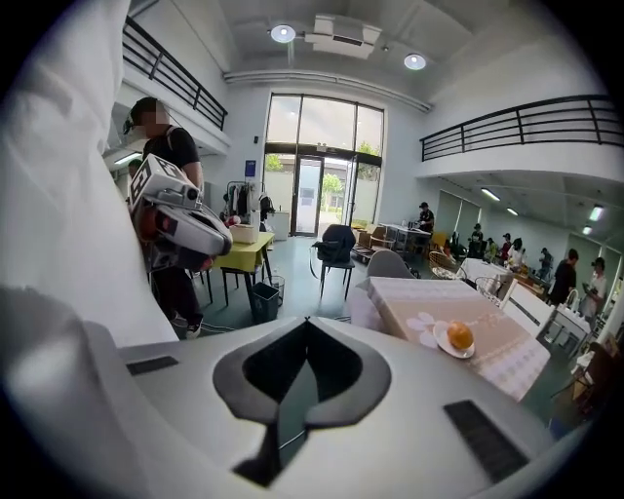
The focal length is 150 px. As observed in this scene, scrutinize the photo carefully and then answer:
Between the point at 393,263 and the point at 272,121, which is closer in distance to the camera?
the point at 393,263

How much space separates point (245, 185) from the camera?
3.336 metres

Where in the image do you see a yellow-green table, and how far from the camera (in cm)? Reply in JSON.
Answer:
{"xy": [239, 251], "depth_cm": 92.7}

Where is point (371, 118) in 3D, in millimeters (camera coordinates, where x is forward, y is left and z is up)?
(3490, -1839, 3938)

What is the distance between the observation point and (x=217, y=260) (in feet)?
3.049

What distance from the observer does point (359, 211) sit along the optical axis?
4.315 m

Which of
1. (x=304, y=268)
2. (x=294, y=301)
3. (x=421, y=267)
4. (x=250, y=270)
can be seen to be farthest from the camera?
(x=421, y=267)

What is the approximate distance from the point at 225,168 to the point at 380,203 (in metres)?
4.508

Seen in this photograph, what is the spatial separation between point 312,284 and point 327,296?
0.333 m

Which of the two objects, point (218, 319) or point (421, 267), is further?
point (421, 267)

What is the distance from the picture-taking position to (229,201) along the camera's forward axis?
3359 millimetres

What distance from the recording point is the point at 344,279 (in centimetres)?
222.8

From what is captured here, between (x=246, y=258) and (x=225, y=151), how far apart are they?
3.985 metres

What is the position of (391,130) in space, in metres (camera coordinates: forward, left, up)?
(3.361, -2.344, 3.437)

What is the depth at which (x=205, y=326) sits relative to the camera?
1056 millimetres

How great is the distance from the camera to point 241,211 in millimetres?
3425

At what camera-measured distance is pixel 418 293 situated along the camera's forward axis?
563 millimetres

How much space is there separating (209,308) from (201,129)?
11.239 feet
